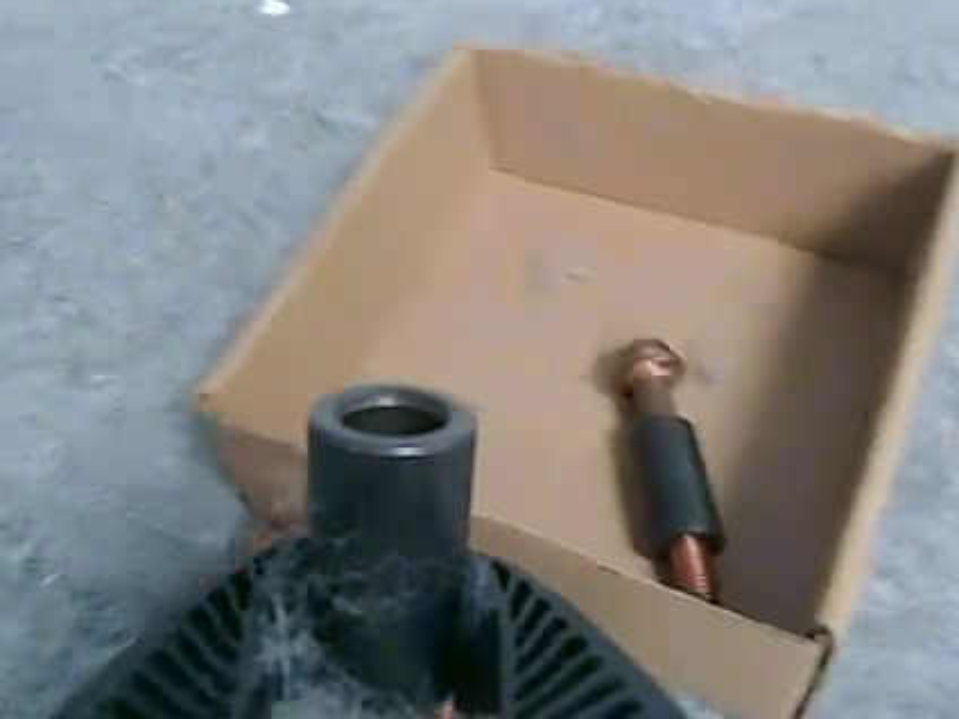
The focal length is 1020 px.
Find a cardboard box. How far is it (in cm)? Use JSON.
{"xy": [555, 211], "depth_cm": 34.0}
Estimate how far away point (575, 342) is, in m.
0.304
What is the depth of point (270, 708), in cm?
10.5
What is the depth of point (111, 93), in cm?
41.3
